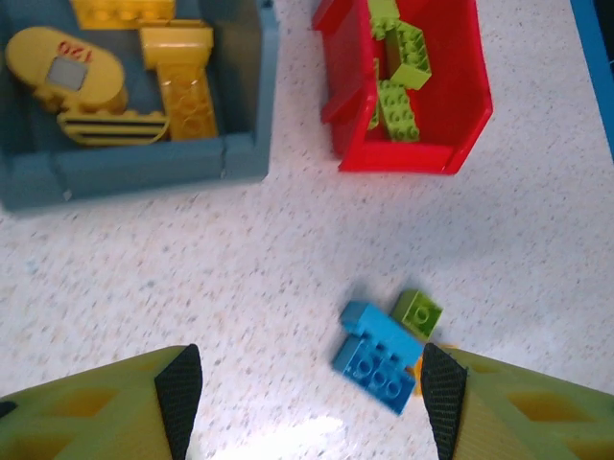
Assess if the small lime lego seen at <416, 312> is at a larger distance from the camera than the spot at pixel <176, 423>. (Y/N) Y.
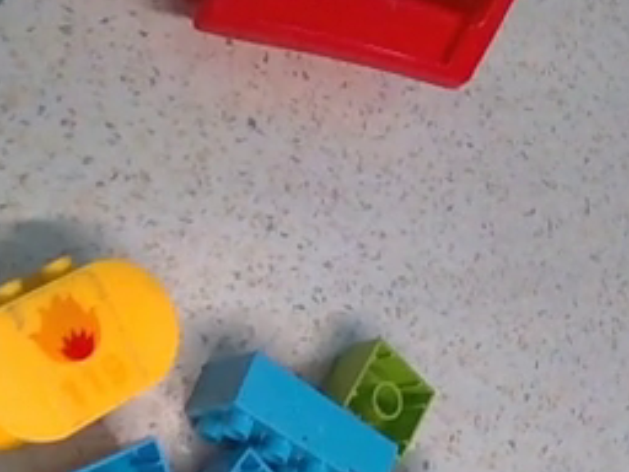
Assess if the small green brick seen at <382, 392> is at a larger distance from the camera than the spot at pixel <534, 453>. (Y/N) N.
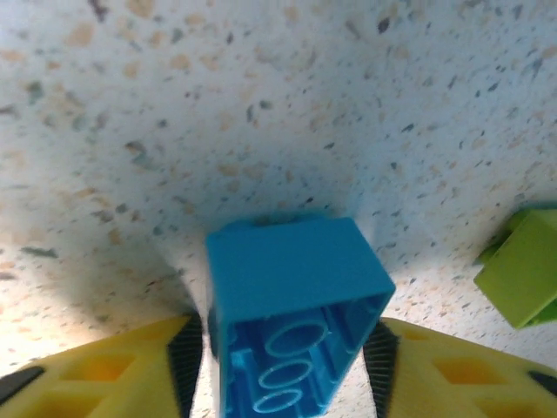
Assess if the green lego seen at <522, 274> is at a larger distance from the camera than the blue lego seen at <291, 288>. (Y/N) Y.
